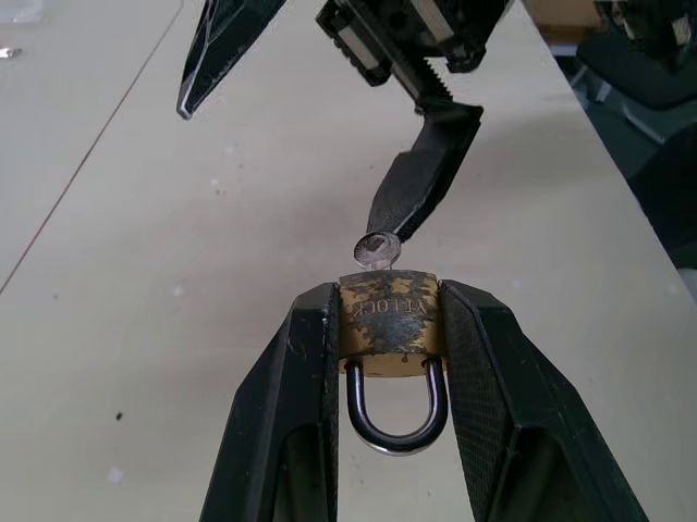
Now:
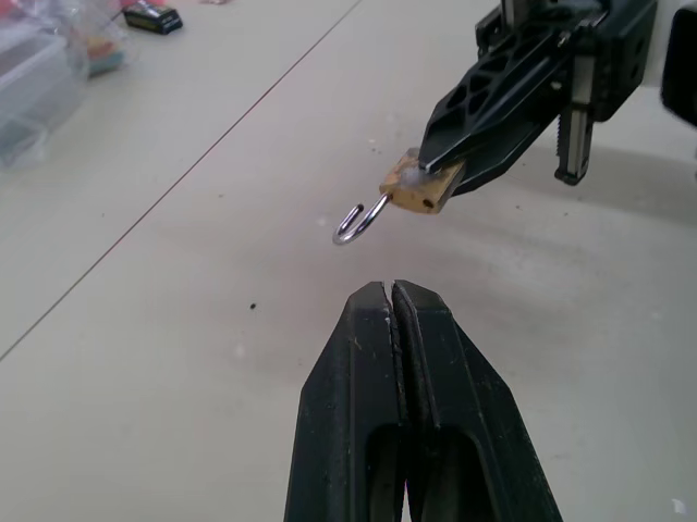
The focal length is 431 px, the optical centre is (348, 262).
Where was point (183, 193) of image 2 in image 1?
[12, 305]
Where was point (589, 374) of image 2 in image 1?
hidden
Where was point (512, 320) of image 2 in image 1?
hidden
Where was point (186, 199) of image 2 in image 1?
[18, 311]
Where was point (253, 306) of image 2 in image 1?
[119, 415]
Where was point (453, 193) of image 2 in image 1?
moved
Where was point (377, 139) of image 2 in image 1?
[220, 178]
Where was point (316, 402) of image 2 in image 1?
on the gripper
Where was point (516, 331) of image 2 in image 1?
hidden
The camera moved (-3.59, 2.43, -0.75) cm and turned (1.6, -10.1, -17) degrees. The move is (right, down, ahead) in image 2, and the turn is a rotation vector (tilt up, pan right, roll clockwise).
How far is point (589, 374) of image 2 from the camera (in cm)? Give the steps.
In image 1: hidden, so can't triangulate
Depth ~ 19.2 cm
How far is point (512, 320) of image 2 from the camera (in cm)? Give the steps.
In image 1: hidden, so can't triangulate
Depth ~ 20.9 cm
